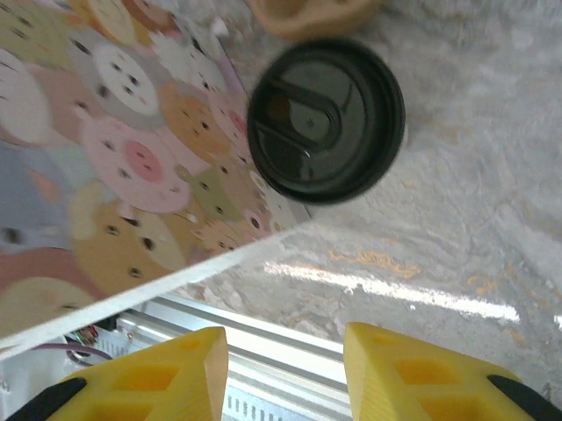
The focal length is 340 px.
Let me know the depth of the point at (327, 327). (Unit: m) 0.320 m
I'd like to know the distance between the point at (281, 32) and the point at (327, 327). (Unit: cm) 25.2 cm
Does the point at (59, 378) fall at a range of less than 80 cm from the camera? Yep
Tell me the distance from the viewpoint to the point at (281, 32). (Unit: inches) 9.6 in
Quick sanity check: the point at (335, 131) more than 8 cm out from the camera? Yep
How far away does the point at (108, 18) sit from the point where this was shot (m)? 0.215 m
